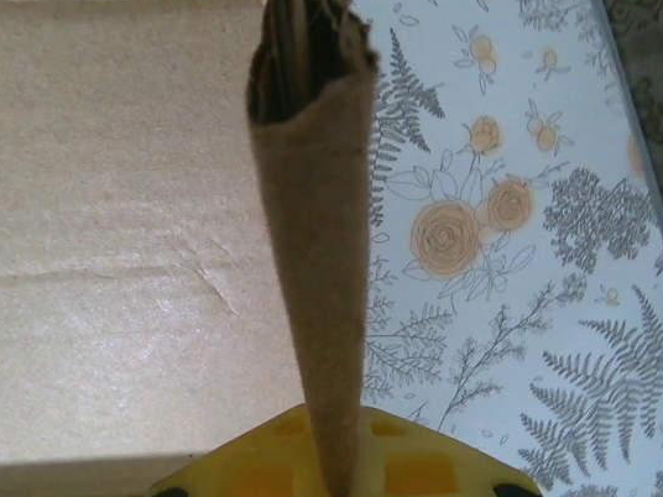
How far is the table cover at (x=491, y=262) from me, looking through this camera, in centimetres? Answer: 26
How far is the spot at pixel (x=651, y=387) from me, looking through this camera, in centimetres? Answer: 30
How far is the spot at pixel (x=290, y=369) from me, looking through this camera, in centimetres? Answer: 23
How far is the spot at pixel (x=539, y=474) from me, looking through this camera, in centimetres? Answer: 28
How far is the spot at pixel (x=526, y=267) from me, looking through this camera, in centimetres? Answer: 27
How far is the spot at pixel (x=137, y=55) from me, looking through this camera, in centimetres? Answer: 20
